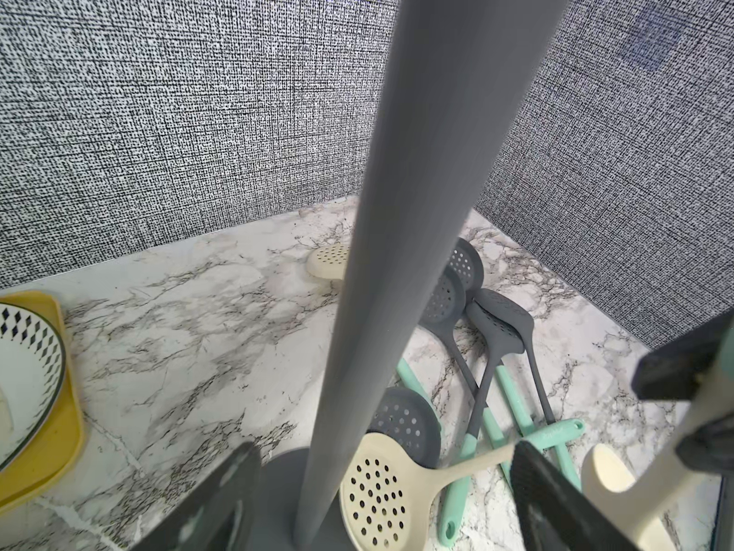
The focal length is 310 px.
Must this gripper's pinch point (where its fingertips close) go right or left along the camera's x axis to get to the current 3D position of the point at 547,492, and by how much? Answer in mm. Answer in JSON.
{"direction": "right", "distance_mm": 38}

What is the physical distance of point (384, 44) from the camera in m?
0.52

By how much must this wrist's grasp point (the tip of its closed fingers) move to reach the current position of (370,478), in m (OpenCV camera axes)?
(0.000, 0.125, 0.189)

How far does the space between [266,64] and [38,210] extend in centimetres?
31.7

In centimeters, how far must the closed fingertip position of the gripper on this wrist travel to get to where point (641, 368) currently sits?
7.7

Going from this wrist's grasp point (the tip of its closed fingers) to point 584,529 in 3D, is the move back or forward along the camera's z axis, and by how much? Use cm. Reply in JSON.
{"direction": "back", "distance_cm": 3.6}

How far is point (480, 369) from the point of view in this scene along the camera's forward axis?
425 mm

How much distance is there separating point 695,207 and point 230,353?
72.2cm

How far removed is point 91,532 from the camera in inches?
9.93

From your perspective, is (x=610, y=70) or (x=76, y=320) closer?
(x=76, y=320)

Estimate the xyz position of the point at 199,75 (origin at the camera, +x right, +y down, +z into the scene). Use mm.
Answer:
(-205, -231, 392)

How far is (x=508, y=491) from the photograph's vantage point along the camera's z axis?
1.079 feet

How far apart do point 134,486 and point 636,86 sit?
2.669ft

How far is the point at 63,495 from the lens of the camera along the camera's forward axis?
0.26m

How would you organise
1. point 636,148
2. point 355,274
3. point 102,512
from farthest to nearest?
point 636,148 > point 102,512 > point 355,274

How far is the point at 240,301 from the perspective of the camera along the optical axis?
0.42 m

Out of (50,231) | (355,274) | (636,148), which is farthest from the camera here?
(636,148)

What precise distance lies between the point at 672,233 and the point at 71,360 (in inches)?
33.89

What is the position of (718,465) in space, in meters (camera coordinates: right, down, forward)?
(0.073, 0.037, 0.060)

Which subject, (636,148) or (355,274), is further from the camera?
(636,148)

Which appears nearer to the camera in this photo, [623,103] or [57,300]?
[57,300]

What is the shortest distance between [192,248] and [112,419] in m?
0.23

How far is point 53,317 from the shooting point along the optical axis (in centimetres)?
34.7

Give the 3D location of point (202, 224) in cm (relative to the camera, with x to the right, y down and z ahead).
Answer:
(-25.7, -7.4, 49.7)

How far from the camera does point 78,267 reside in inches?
16.62

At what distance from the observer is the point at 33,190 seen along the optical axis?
360mm

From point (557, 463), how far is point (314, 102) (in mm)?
586
